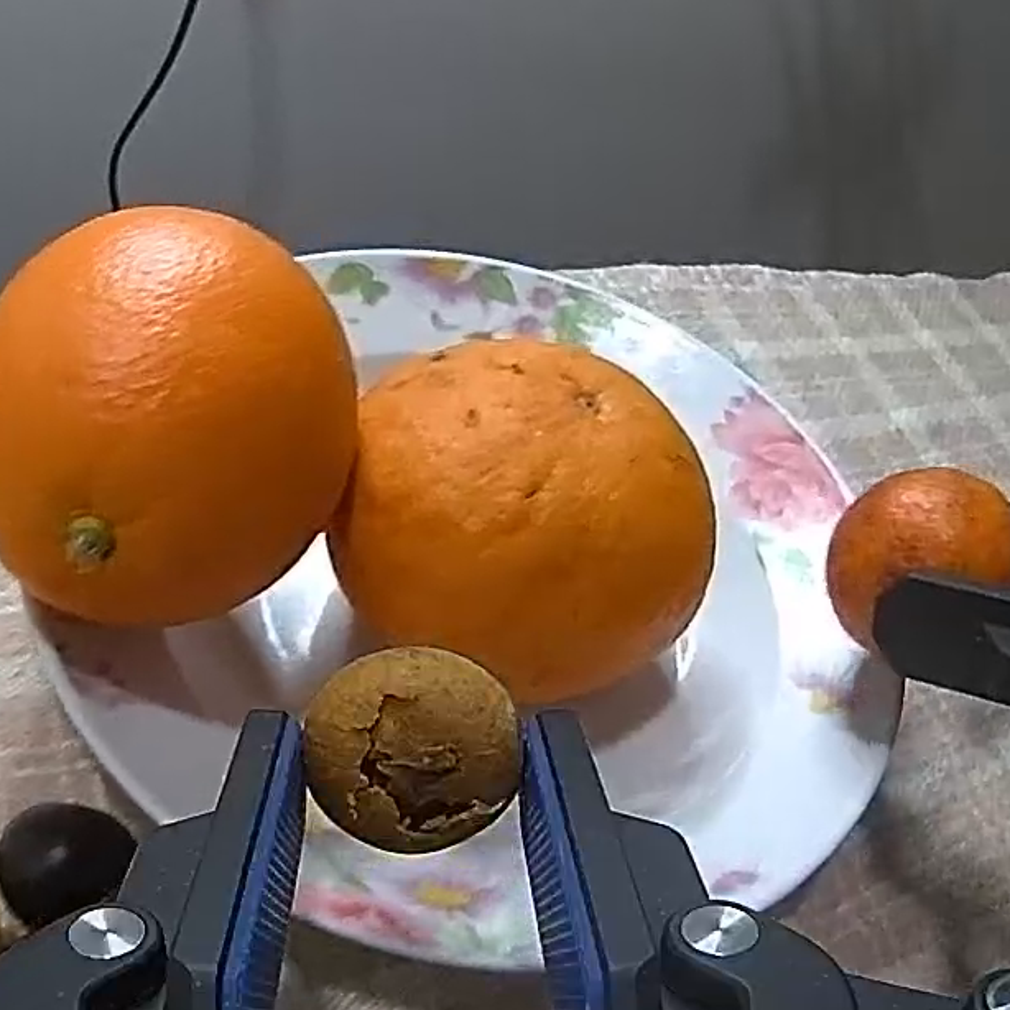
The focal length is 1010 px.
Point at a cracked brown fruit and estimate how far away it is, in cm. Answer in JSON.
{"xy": [410, 736], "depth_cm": 11.1}
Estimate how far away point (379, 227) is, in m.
0.508
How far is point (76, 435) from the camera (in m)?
0.131
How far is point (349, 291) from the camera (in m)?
0.248
